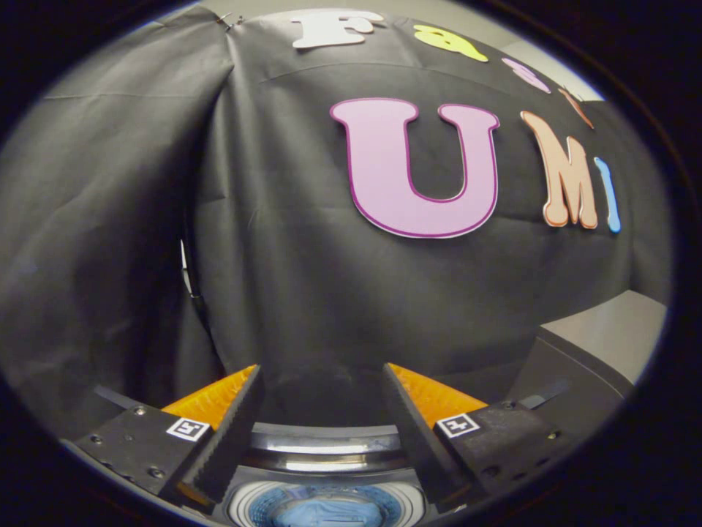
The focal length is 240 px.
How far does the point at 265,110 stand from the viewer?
0.293 meters

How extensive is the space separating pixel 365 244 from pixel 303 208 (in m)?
0.104

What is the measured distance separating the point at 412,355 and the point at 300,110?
1.528ft

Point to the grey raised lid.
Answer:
(593, 350)

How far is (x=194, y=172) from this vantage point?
290mm

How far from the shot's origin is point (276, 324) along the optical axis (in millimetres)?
339

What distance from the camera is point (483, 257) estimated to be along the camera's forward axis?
1.070ft

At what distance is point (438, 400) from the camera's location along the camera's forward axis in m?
0.095

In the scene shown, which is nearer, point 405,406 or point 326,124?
point 405,406

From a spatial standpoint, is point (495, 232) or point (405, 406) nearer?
point (405, 406)

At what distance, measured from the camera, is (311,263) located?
0.335m

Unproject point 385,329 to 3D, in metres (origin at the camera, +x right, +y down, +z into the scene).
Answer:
(0.052, 0.109, 0.336)

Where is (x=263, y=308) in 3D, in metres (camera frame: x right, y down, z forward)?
(-0.131, 0.078, 0.339)

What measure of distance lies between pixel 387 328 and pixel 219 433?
0.297m

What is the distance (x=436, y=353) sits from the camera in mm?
328

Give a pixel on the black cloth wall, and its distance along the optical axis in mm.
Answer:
[265,241], 329 mm

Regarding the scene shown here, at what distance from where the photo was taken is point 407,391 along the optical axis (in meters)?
0.107

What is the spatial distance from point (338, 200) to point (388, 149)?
0.115m
